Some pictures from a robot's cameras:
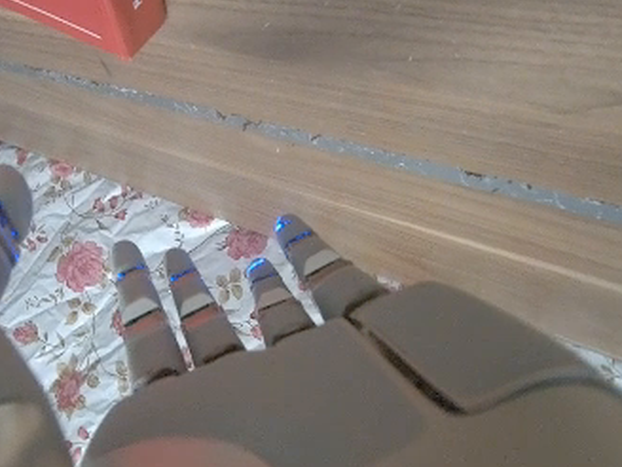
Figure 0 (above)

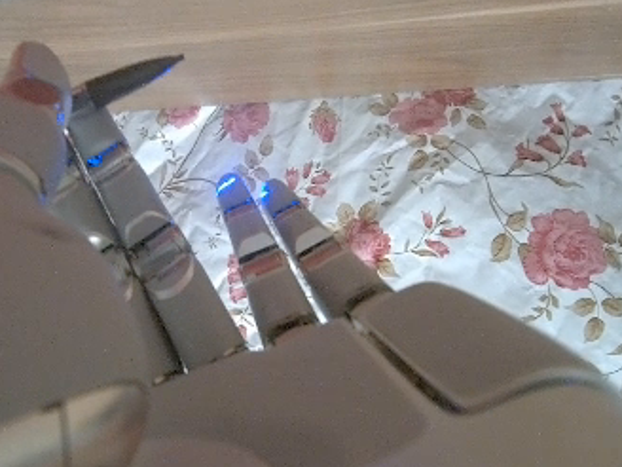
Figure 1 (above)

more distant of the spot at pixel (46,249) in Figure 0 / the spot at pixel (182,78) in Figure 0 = the spot at pixel (46,249) in Figure 0
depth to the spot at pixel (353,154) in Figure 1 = 0.531 m
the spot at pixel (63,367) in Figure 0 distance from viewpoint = 0.563 m
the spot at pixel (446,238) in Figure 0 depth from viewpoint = 0.414 m
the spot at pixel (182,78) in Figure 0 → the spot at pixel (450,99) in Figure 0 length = 0.192 m
